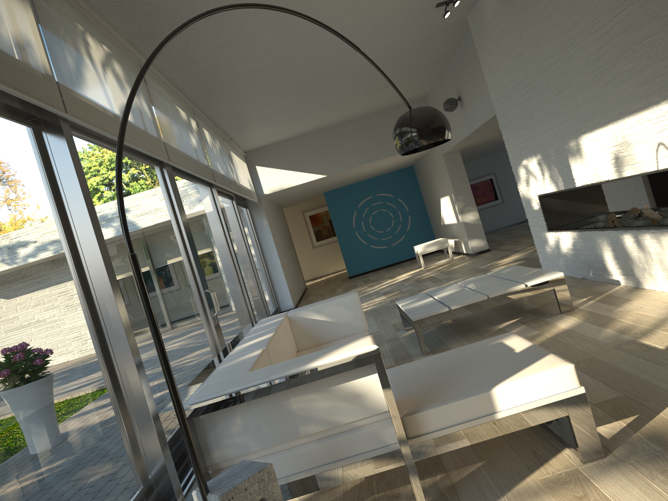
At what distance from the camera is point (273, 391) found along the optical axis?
2068 mm

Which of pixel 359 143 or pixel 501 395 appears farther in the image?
pixel 359 143

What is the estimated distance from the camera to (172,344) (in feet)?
12.3

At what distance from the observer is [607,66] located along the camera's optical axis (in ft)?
13.3

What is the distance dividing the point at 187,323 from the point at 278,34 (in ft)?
9.37

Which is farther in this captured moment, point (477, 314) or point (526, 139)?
point (526, 139)

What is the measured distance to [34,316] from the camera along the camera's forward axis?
2.43 meters

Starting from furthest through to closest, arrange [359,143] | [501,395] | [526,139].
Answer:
[359,143] → [526,139] → [501,395]

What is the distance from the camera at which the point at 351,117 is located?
34.2 ft

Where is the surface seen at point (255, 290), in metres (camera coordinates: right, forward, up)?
(-1.12, 8.26, -0.68)

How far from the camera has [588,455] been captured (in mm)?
2154

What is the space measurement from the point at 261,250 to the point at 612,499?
29.7 feet

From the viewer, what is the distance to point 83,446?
250 centimetres

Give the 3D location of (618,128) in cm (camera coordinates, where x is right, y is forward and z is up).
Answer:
(205, 417, 83)

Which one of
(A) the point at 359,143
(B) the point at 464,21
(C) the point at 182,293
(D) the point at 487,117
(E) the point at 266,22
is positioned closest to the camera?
(C) the point at 182,293

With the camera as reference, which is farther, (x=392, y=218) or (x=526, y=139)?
(x=392, y=218)

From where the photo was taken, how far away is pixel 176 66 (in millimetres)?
5430

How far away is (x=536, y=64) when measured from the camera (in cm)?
517

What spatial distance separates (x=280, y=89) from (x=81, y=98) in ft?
13.7

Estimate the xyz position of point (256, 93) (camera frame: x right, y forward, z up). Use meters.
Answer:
(-0.96, 7.10, 1.83)

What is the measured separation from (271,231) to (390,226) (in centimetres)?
418

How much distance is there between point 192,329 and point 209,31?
2.50m

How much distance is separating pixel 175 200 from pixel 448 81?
5437 millimetres
